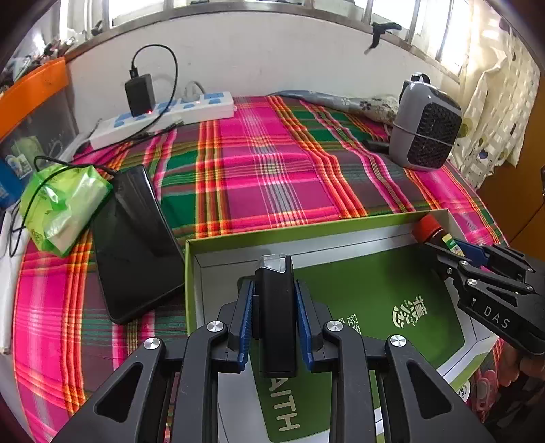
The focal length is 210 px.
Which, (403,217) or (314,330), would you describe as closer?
(314,330)

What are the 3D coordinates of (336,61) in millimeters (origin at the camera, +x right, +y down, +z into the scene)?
(137, -363, 322)

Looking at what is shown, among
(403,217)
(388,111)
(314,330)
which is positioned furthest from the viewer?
(388,111)

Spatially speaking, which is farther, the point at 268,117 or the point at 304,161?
the point at 268,117

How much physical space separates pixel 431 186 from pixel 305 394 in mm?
300

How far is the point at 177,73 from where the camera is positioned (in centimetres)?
25.6

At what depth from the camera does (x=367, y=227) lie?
14.5cm

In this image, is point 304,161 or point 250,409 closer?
point 250,409

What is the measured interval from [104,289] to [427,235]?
25.6 cm

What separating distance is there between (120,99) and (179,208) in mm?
369

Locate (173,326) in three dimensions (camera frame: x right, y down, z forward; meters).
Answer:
(-0.064, 0.062, 0.117)

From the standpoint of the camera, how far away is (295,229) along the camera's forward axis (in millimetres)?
129

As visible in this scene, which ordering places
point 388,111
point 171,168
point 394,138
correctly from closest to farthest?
1. point 171,168
2. point 394,138
3. point 388,111

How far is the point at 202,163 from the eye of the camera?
0.207 m

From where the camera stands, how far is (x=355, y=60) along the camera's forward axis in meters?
0.319

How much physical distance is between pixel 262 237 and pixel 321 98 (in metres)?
0.348

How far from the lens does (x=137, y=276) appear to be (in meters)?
0.125

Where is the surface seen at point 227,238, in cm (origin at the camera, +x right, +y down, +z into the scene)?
(-2.6, 0.4, 12.1)

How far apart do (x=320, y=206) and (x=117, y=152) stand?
0.290 metres

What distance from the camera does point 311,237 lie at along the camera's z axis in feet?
0.456

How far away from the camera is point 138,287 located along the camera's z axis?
121 millimetres

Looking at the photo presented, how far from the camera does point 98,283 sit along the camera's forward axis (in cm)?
12.4

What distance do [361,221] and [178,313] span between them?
14.0 cm
